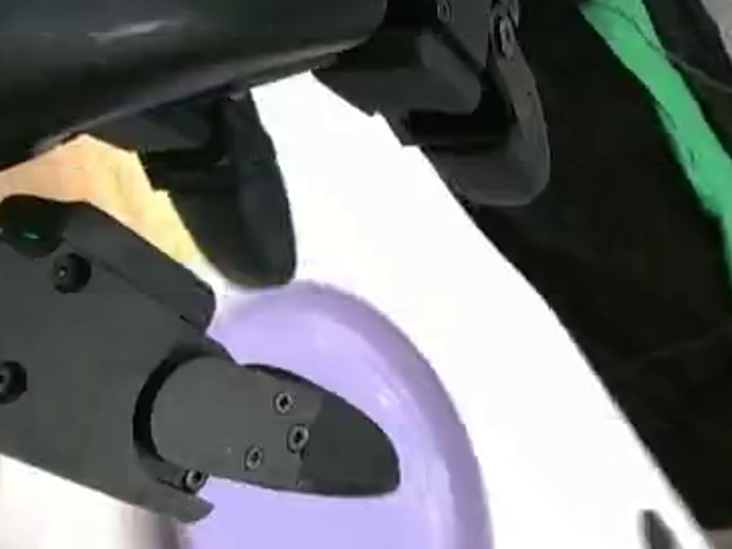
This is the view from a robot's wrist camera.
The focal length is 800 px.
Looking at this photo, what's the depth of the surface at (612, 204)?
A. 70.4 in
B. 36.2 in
B.
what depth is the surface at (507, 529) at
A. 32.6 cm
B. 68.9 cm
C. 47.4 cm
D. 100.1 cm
C.
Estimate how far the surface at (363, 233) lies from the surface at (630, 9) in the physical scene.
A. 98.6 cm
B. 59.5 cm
B.
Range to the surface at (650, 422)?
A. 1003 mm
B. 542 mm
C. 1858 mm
A.
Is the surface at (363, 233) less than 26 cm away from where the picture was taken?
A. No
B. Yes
A.
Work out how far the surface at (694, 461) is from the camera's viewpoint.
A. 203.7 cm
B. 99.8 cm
B.
